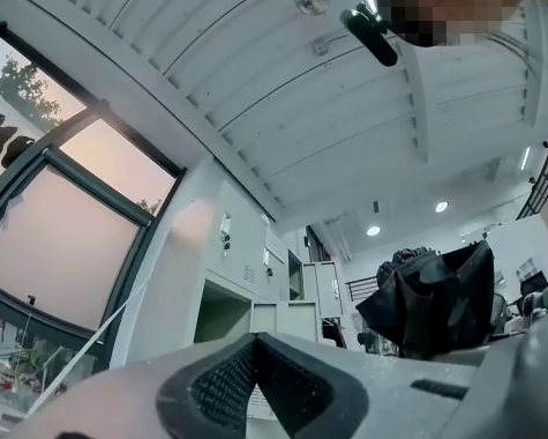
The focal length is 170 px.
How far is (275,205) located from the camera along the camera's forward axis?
2.330 metres

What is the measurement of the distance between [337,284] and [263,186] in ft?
4.719

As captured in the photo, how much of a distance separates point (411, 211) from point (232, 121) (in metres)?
5.742

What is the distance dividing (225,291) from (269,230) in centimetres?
52.4

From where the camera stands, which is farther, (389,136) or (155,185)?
(389,136)

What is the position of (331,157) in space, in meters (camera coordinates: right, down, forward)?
(0.646, -0.696, 1.926)

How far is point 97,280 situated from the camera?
2.201 feet

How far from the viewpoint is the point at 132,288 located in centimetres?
77.2

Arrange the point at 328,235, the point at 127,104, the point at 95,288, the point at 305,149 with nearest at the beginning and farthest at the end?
the point at 95,288, the point at 127,104, the point at 305,149, the point at 328,235

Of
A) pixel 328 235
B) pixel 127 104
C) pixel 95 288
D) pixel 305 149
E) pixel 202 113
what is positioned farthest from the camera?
pixel 328 235

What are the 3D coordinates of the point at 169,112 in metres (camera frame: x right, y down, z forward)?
(-0.875, -0.973, 1.278)

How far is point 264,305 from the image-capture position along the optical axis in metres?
0.640

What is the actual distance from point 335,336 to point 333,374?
2901 millimetres

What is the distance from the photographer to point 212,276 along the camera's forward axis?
525mm

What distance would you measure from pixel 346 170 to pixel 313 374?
2243 mm

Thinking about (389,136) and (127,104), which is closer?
(127,104)

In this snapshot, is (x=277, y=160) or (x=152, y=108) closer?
(x=152, y=108)

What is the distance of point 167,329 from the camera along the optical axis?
15.58 inches

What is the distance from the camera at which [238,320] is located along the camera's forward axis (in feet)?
2.108

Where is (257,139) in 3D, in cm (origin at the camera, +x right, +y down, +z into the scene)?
(-15.4, -84.0, 177.2)

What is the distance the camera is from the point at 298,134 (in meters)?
1.743

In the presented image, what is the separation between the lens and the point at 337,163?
6.460 feet

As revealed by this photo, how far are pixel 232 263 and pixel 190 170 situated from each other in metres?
1.256
